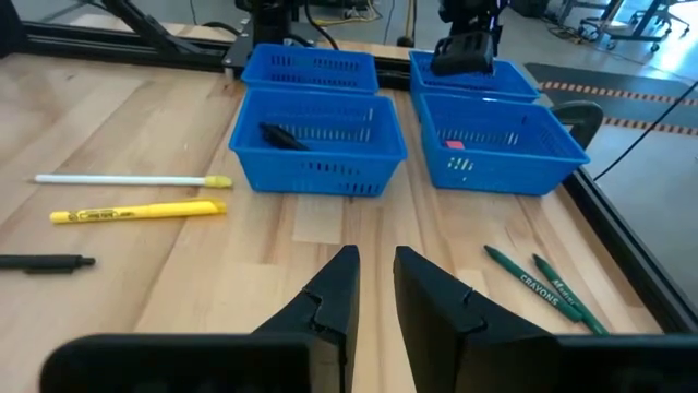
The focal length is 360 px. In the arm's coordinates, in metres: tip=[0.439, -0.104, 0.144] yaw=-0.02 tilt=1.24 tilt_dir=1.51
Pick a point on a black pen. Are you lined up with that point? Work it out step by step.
Black pen: pixel (35, 263)
Where the gripper would land if it went straight down: below the image
Gap right in the image: about -0.220 m
Gap up in the image: about 0.092 m
Image right, in the arm's axes = (cos(yaw), sin(yaw)) = (cos(-0.02), sin(-0.02)) = (1.000, -0.020)
Image up, in the arm's axes = (-sin(yaw), cos(yaw)) = (0.020, 1.000)
Move = gap right * image right + gap up * image up = -0.220 * (1.000, -0.020) + 0.092 * (0.020, 1.000) = (-0.218, 0.096) m
New position = tip + move = (0.439, -0.104) + (-0.218, 0.096) = (0.221, -0.008) m
Distance to move = sqrt((-0.218)^2 + 0.096^2) = 0.238 m
Lined up (within 0.02 m)? 0.238 >= 0.02, so no
